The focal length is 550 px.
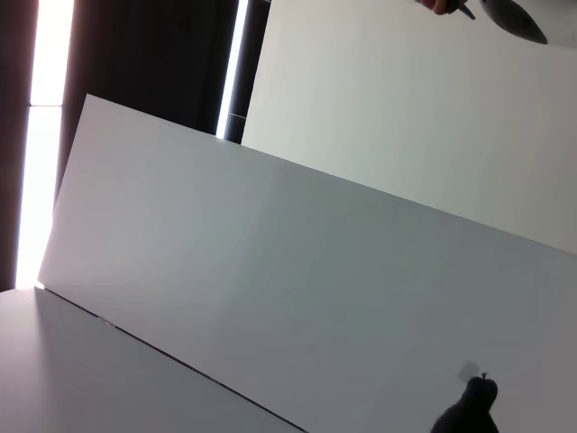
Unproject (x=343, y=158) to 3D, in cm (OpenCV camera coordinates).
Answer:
(29.9, -29.5, 266.1)

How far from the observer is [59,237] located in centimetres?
106.2

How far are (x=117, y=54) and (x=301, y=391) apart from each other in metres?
2.527

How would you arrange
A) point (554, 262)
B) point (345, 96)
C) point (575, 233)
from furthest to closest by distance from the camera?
point (345, 96) > point (575, 233) > point (554, 262)

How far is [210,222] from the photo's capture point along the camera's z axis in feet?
3.029

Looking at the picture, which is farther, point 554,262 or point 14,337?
point 14,337

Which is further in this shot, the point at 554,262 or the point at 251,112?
the point at 251,112

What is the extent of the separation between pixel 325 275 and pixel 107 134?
0.489 metres

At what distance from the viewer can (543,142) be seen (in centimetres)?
222.5

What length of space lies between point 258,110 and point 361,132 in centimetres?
60.8

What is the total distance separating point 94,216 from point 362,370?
56.4cm

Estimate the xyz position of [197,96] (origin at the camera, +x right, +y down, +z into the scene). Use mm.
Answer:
(-531, -775, 3465)

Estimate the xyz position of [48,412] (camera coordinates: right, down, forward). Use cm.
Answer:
(-31.5, 26.1, 74.7)

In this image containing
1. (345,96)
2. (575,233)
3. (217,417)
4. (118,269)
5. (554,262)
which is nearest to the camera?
(554,262)

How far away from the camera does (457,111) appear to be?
93.58 inches

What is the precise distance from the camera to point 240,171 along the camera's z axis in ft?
2.961

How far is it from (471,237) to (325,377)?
11.76 inches

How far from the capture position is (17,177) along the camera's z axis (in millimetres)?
2703

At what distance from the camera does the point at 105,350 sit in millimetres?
920

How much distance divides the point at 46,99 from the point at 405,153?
1.742 m

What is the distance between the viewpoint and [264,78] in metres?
2.862

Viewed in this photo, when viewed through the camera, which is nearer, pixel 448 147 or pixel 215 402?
pixel 215 402

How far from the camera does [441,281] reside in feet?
2.518
